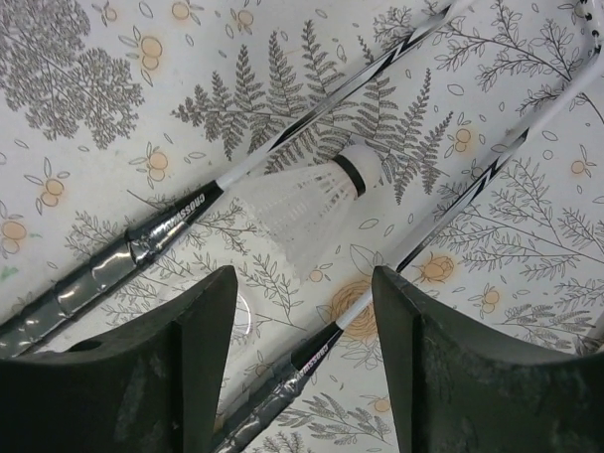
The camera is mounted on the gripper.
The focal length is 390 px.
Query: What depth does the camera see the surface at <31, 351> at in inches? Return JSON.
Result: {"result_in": 8.9}
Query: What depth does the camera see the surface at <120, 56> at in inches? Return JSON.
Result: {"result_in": 8.1}
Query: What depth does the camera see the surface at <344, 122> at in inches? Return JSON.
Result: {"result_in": 8.7}
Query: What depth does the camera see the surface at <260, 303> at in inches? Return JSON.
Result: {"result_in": 9.7}
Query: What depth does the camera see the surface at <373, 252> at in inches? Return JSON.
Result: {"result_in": 9.6}
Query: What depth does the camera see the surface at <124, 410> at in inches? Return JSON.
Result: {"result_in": 2.4}
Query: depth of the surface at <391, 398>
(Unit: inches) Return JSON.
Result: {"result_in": 4.7}
